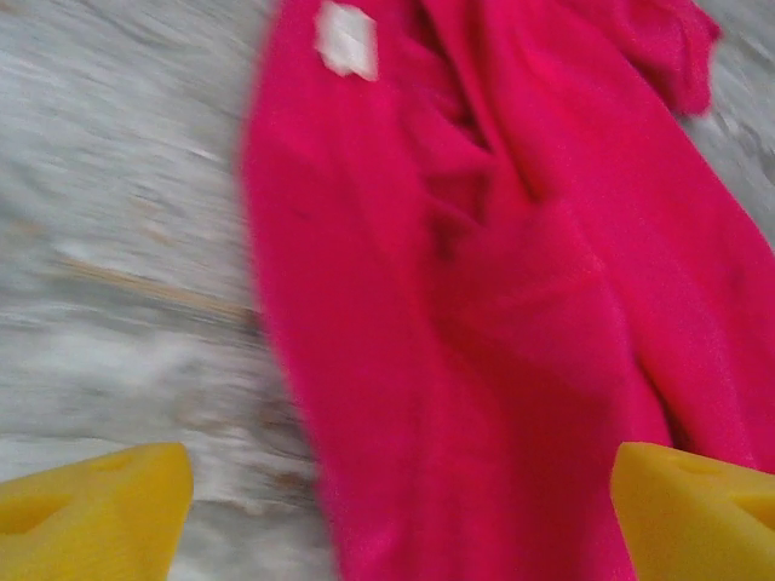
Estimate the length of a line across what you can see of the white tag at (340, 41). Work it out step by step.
Actual span ≈ 2.4 cm
Edges: (315, 41), (377, 41)
Span in pixels = 377 − 315 = 62 px
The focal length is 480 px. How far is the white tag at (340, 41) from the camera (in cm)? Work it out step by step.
Distance from the camera = focal length × actual span ÷ span in pixels = 480 × 2.4 ÷ 62 = 18.6 cm
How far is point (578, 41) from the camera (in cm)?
20.6
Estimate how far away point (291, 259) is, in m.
0.146
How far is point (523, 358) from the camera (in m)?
0.143
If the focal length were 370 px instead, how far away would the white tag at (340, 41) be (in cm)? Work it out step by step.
Distance from the camera = focal length × actual span ÷ span in pixels = 370 × 2.4 ÷ 62 = 14.3 cm
